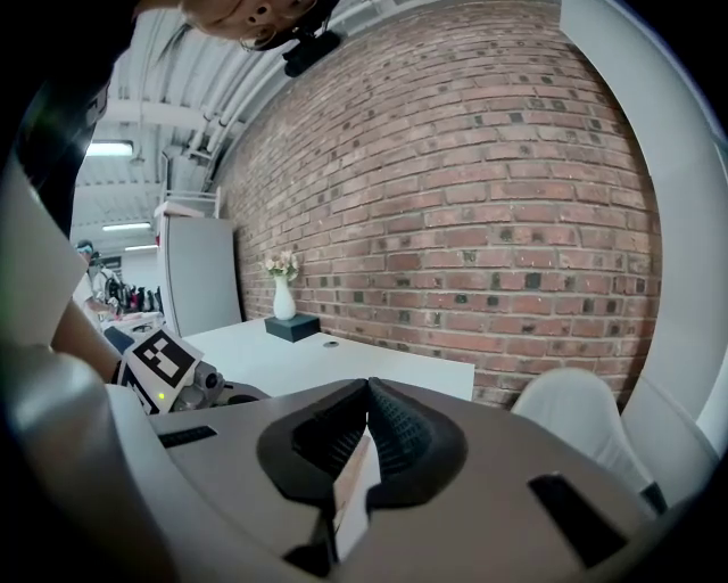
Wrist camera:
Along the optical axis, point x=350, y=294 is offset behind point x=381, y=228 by 4.5 inches.
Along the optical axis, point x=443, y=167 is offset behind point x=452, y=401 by 13.7 inches.
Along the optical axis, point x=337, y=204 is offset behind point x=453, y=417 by 22.9 inches.
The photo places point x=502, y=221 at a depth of 14.6 inches.
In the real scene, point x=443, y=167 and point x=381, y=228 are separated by 10.7 inches, point to point.
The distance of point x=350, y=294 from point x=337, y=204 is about 14.5 inches.
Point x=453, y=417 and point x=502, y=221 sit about 20.0 inches from each other.
